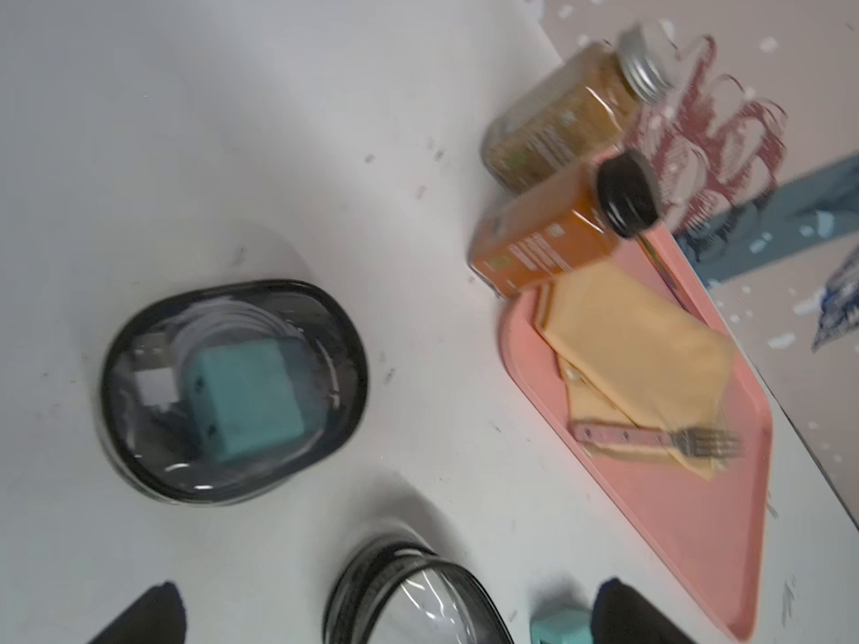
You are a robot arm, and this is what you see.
[request] Where along the depth axis is the pink tray at pixel column 697, row 520, counting from the camera? Tell me briefly.
[reply] It's 40.8cm away.
[request] Would the gripper have to move left or right to meet the pink tray at pixel column 697, row 520? Tell me briefly.
[reply] Pretty sure it's right.
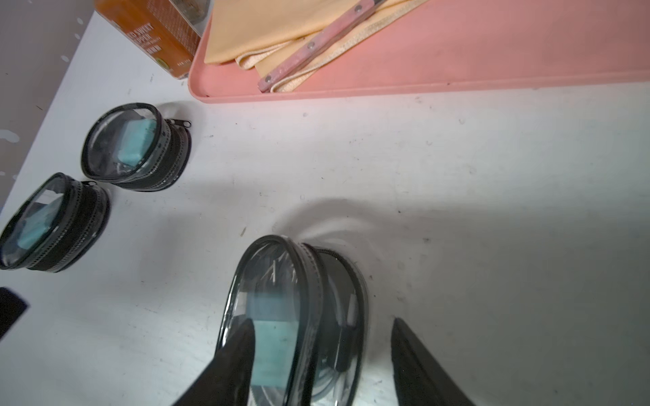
[request] Where along the depth axis is the pink tray at pixel column 459, row 44, counting from the camera? Tell me briefly.
[reply] It's 16.4cm away.
[request] Would the gripper have to move left or right to meet the pink tray at pixel column 459, row 44? Tell me briefly.
[reply] Pretty sure it's right.
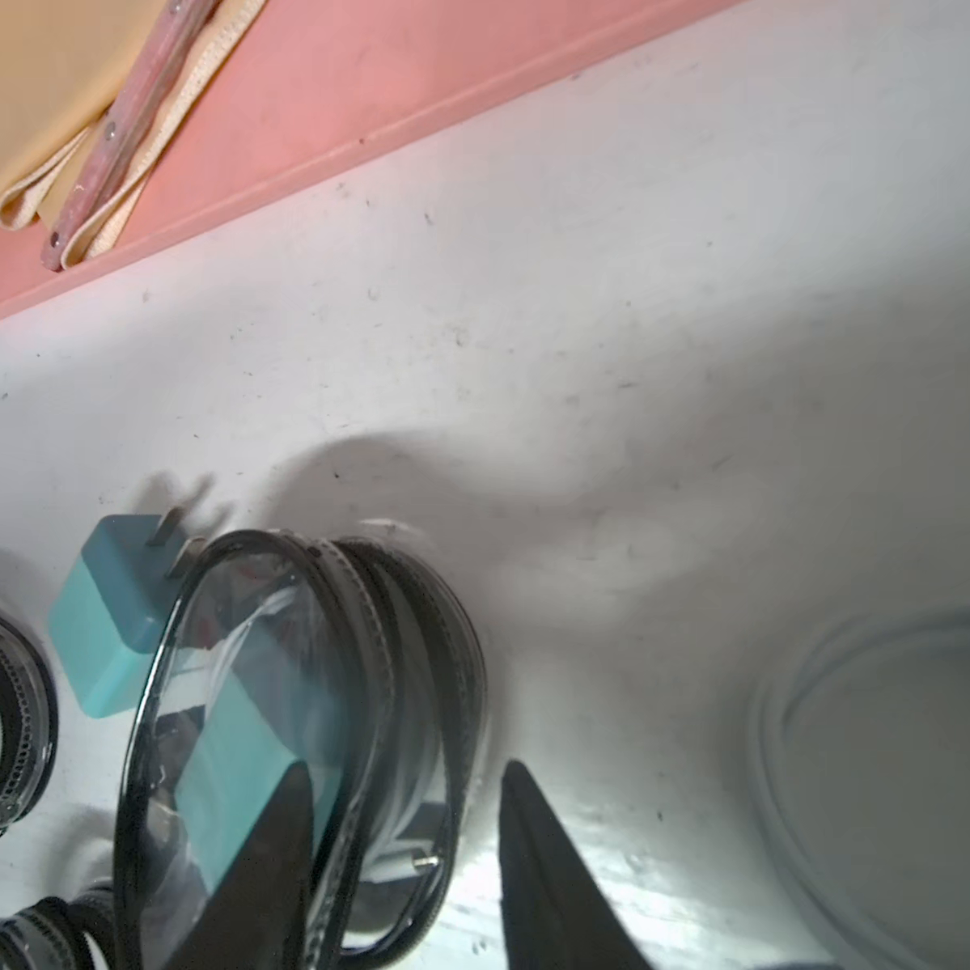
[request] Where along the depth axis is the teal plug at pixel column 112, row 608, counting from the camera? Tell me briefly.
[reply] It's 15.9cm away.
[request] Would the gripper have to move left or right to meet the teal plug at pixel column 112, row 608? Tell me briefly.
[reply] Pretty sure it's left.
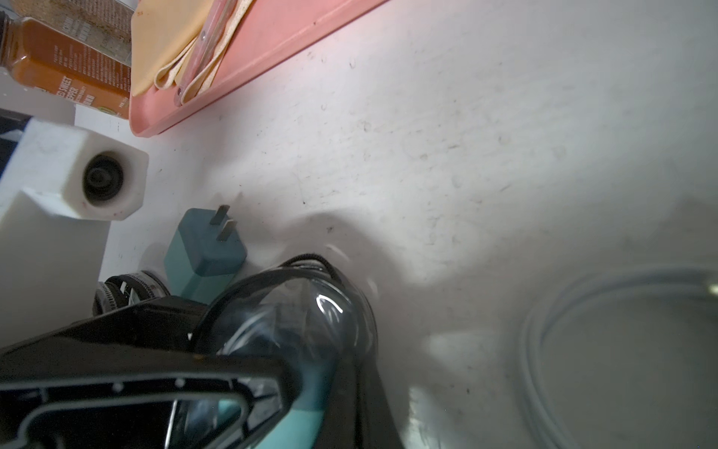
[request] Where along the depth axis is the teal plug at pixel column 205, row 256, counting from the camera? Tell me briefly.
[reply] It's 14.2cm away.
[request] Would the gripper have to move left or right to meet the pink tray at pixel column 282, row 25? Tell me briefly.
[reply] Pretty sure it's left.
